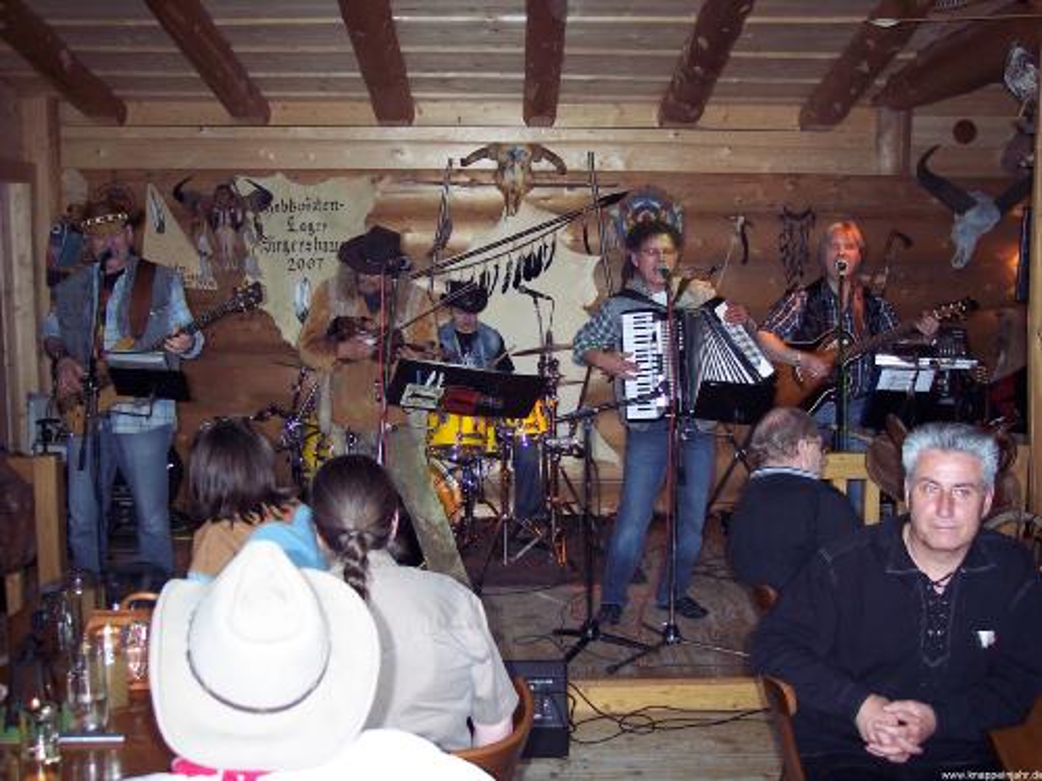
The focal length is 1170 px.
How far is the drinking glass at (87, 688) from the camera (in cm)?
213.0
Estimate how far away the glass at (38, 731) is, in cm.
213.1
